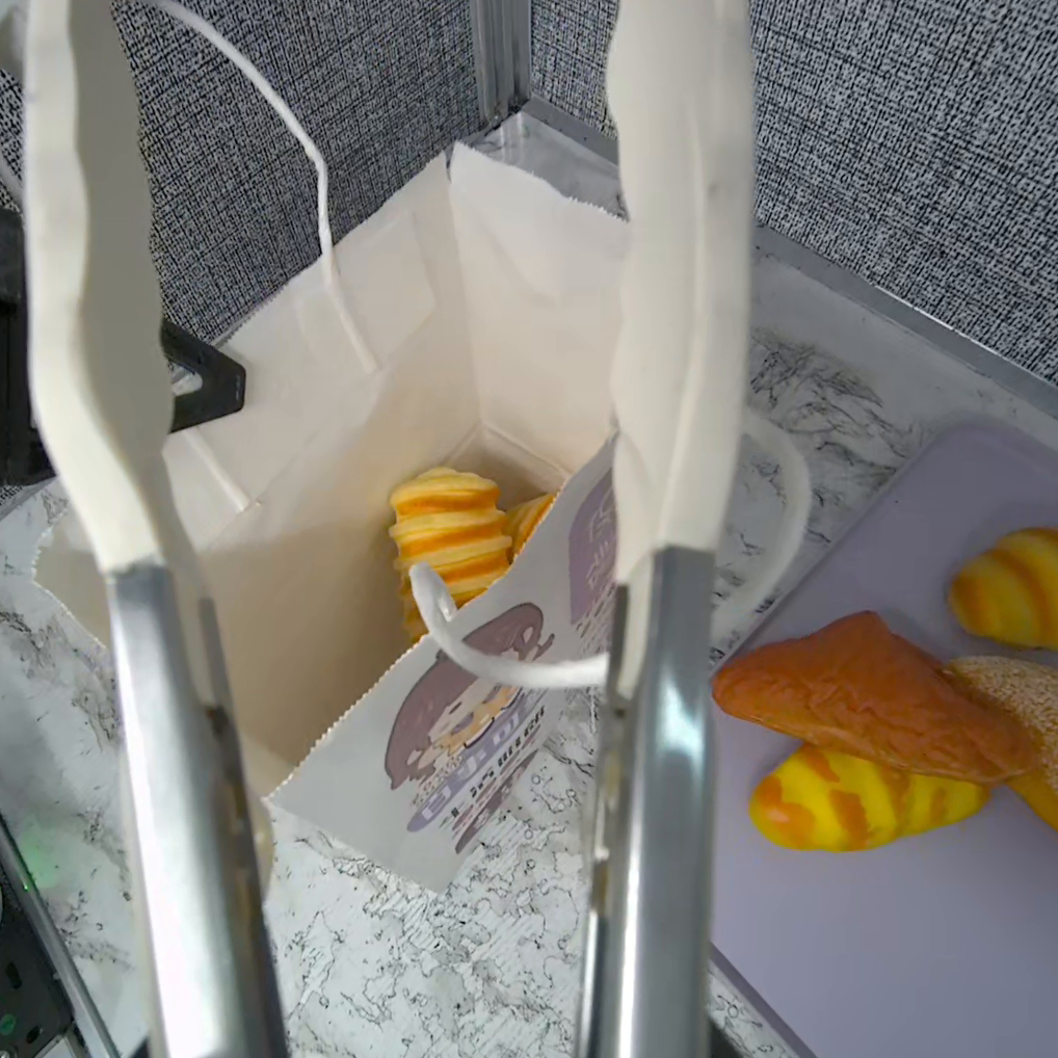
The brown loaf at pixel (852, 690) and the tray at pixel (1011, 988) are 0.162 m apart.
The breadth of the brown loaf at pixel (852, 690) is about 0.064 m.
